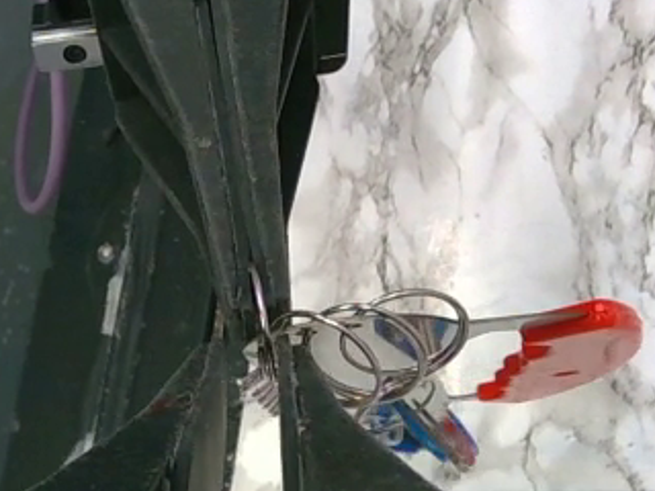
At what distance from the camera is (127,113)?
19.3cm

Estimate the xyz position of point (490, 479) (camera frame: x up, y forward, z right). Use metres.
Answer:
(-0.106, 0.367, 0.073)

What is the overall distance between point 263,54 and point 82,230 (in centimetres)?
37.4

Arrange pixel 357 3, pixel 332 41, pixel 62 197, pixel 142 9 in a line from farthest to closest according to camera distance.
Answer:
1. pixel 62 197
2. pixel 357 3
3. pixel 332 41
4. pixel 142 9

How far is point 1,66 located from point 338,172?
284 mm

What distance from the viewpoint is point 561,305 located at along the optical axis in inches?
14.86

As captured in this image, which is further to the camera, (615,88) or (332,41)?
(615,88)

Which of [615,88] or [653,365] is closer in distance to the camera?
[653,365]

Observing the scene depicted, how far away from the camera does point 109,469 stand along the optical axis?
87mm

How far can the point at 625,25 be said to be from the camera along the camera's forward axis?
0.398m

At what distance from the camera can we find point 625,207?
376 millimetres

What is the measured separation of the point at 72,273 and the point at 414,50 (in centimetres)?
24.3

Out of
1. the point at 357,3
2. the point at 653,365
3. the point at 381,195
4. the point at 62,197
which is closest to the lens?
the point at 653,365

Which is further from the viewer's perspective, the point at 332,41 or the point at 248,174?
the point at 332,41

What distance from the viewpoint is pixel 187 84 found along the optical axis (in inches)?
5.76

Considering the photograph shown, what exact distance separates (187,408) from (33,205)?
440 mm

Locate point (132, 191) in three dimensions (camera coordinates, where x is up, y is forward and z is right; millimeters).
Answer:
(33, 487, -120)

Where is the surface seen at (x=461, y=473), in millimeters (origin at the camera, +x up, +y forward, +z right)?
(-106, 373, 62)

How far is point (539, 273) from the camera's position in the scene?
38.2cm

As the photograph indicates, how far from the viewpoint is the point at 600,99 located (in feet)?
1.290

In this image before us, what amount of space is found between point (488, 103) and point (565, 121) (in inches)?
1.59

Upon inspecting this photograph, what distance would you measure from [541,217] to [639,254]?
0.155 ft

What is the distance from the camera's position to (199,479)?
9.9 centimetres
